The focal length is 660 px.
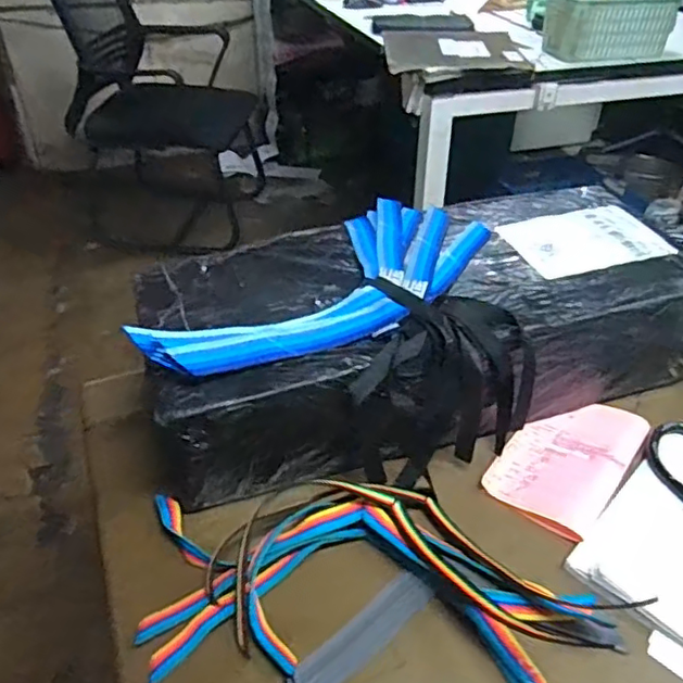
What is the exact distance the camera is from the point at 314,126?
272.0 cm

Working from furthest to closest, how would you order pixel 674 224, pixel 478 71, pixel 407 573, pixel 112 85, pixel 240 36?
1. pixel 240 36
2. pixel 112 85
3. pixel 478 71
4. pixel 674 224
5. pixel 407 573

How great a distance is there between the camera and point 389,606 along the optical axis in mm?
476

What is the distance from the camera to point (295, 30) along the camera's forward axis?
2481 millimetres

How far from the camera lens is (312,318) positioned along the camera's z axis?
53.0 centimetres

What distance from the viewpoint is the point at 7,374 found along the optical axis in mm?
2152

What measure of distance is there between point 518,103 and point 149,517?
47.69 inches

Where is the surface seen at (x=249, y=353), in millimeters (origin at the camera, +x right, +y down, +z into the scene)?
(-69, 9, 509)

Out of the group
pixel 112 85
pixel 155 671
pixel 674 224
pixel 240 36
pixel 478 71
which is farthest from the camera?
pixel 240 36

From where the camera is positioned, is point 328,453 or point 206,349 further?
point 328,453

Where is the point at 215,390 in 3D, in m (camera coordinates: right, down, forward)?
(-0.093, 0.037, 0.498)

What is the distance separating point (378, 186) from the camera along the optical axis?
2814 mm

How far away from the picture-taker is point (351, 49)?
253.6cm

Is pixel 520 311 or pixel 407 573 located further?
pixel 520 311

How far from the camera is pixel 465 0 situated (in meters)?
1.909

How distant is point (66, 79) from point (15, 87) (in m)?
0.196

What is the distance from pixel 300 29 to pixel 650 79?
1.417 meters

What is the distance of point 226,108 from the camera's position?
2.545 m

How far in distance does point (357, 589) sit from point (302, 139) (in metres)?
2.491

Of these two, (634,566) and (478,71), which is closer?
(634,566)

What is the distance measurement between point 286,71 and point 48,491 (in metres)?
1.827

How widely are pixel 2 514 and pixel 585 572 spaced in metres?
1.357

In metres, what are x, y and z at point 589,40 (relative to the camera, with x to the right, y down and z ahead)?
(0.548, -0.664, 1.439)
